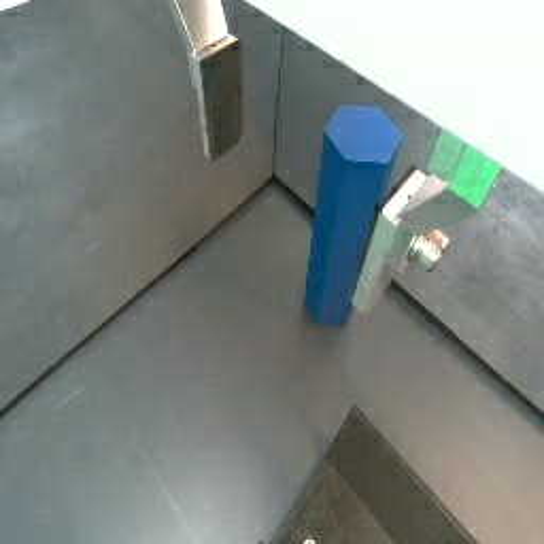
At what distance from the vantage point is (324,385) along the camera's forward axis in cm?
29.6

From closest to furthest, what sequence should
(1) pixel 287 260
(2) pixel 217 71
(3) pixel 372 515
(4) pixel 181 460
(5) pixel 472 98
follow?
1. (5) pixel 472 98
2. (2) pixel 217 71
3. (3) pixel 372 515
4. (4) pixel 181 460
5. (1) pixel 287 260

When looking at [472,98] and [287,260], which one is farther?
[287,260]

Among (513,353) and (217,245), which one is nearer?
(513,353)

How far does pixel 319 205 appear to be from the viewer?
0.249 metres

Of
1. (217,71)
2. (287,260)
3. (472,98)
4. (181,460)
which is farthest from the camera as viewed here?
(287,260)

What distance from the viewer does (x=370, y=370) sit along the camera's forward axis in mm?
302

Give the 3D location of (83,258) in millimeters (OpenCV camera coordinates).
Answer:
(-168, -11, 305)

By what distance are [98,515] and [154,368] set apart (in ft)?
0.306

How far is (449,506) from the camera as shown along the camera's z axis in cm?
25.1

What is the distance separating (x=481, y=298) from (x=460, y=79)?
11.05 inches

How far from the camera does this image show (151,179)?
0.334m

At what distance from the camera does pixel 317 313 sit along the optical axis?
317 mm

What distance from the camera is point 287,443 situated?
0.273m

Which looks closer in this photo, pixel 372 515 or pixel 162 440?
pixel 372 515

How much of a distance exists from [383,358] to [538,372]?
123mm

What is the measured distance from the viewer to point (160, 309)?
33.1cm

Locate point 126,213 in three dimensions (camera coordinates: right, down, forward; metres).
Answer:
(-0.135, -0.044, 0.323)

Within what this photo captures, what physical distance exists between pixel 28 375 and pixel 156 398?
0.111 metres

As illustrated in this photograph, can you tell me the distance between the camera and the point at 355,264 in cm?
26.5

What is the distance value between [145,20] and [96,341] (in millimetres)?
239

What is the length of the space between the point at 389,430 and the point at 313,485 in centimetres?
7.6

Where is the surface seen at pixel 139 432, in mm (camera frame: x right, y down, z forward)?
(-106, 99, 277)
